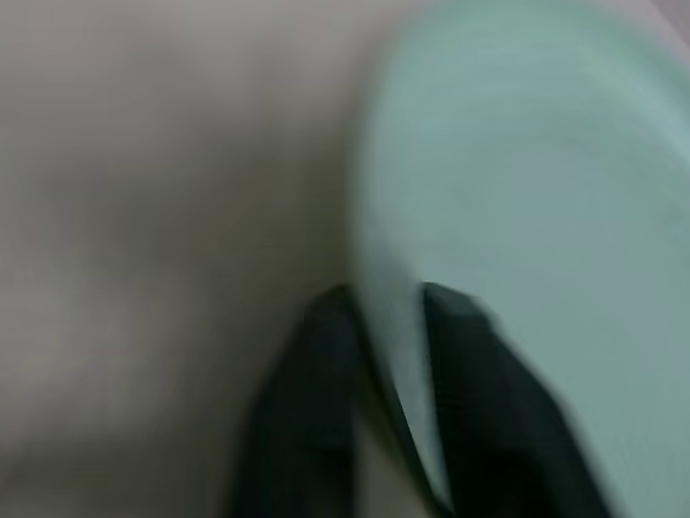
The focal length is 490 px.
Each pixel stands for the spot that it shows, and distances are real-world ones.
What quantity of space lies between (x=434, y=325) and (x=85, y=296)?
0.218 ft

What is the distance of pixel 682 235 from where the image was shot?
7.37 inches

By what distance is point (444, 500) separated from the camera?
0.245 feet

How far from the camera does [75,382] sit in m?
0.088

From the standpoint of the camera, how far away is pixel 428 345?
8.3cm

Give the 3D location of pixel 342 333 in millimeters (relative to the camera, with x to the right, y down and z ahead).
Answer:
(0, 12, 76)

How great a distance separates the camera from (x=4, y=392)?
8.3 cm

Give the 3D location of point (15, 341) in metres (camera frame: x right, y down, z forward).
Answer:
(-0.059, 0.015, 0.086)

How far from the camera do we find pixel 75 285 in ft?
0.305

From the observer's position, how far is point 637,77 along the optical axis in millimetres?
198

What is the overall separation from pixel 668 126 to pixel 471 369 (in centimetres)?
18.4

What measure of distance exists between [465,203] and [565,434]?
0.247ft

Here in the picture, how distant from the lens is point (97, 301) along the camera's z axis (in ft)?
0.307

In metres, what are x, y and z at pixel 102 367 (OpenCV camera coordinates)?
(-0.046, 0.021, 0.090)

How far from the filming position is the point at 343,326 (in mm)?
78
